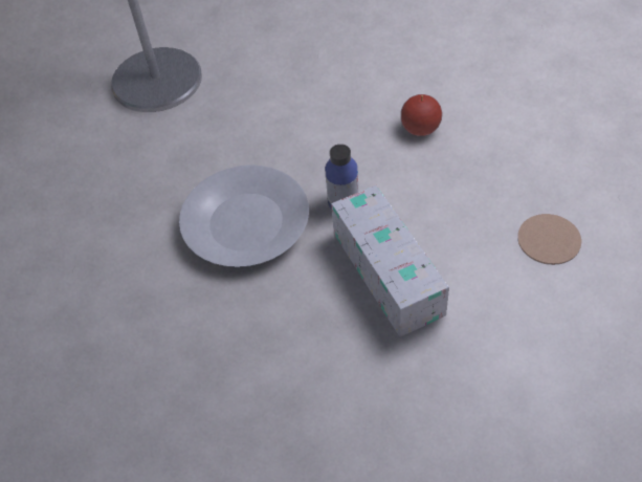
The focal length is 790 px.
Looking at this photo, what's the depth of the bottle @ column 340, row 174? Answer: That's 110.6 cm.
how far away is the point at column 356, row 392 from the plate @ column 244, row 215 Answer: Roughly 33.2 cm.
Camera distance of the plate @ column 244, row 215? Answer: That's 117.4 cm.
Checking: how far is the point at column 222, row 223 from my camera right now? Answer: The point at column 222, row 223 sits about 116.7 cm away.
How distant is the bottle @ column 340, row 174 from the coaster @ column 549, row 239? Answer: About 30.8 cm apart.
